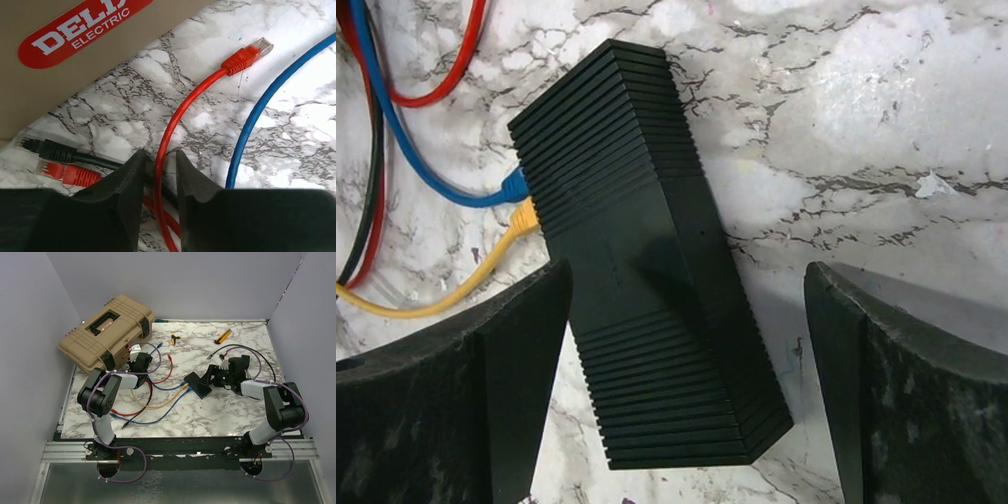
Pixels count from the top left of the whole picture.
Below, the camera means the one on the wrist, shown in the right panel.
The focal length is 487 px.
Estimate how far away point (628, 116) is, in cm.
15.6
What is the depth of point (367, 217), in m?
0.32
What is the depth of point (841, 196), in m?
0.15
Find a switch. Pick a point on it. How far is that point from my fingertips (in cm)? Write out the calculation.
Where the fingertips would meet: pixel (685, 274), depth ~ 14.9 cm
Switch: pixel (639, 231), depth ~ 15.9 cm
Ahead = object depth - fingertip depth = 15.9 - 14.9 = 1.0 cm
Right of the fingertips ~ -1.5 cm
Down from the fingertips ~ -1.2 cm
Total distance = sqrt(ahead**2 + right**2 + down**2) = sqrt(1.0**2 + (-1.5)**2 + (-1.2)**2) = 2.2 cm
